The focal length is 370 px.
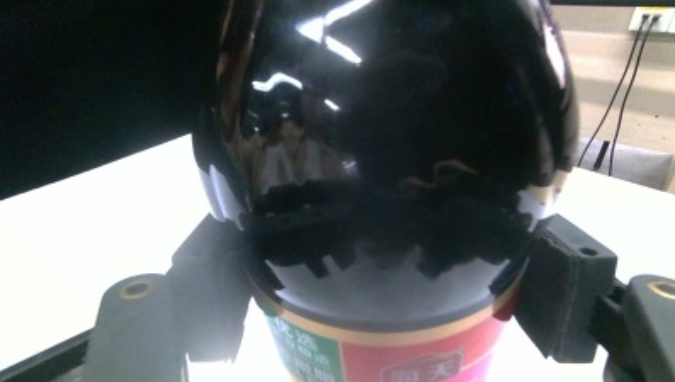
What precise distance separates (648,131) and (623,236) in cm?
115.0

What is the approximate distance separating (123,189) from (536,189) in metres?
0.389

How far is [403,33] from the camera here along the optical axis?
46 millimetres

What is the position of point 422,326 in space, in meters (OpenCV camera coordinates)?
(0.015, 0.024, 0.064)

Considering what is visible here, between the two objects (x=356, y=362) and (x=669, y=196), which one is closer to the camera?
(x=356, y=362)

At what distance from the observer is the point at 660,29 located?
96.3 cm

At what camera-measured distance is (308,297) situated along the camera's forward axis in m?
0.064

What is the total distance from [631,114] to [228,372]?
1.355 metres

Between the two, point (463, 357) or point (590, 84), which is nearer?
point (463, 357)

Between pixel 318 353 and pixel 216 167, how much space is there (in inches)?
1.61

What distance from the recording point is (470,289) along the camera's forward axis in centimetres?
6.2

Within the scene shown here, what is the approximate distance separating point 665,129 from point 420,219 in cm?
140.1

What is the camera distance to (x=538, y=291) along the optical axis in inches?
3.14

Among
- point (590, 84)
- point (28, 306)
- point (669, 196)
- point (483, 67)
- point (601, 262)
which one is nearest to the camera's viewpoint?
point (483, 67)

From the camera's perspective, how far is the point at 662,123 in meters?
1.063

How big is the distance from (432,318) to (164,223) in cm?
29.3

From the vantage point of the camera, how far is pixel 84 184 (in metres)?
0.379

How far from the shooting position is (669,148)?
1.082 metres

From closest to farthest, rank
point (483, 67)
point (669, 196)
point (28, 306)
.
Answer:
point (483, 67)
point (28, 306)
point (669, 196)

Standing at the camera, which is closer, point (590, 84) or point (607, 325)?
point (607, 325)

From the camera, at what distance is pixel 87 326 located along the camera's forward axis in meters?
0.224

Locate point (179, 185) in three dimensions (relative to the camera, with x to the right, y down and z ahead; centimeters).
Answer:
(-15.3, -0.5, 35.8)

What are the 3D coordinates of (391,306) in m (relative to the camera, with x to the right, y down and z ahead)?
(0.009, 0.019, 0.061)
